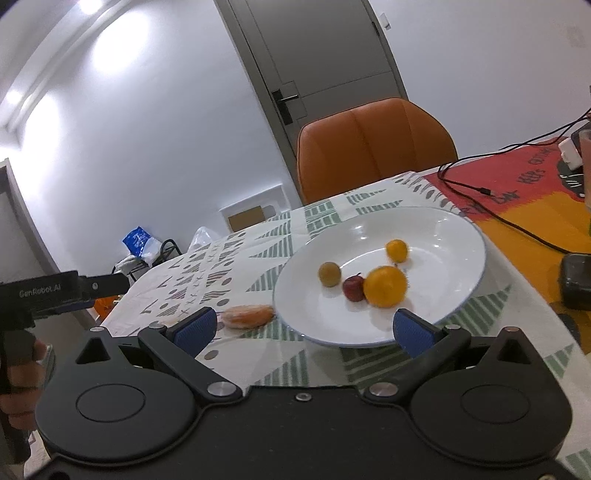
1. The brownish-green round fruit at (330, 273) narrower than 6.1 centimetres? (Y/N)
Y
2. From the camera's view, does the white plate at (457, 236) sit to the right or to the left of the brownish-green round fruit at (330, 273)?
right
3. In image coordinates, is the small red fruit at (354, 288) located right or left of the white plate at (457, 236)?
left
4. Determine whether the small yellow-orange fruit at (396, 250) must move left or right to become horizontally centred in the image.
left
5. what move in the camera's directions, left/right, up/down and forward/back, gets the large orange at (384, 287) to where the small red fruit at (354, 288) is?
2.1 centimetres to the left / 0.6 centimetres down / 2.8 centimetres forward
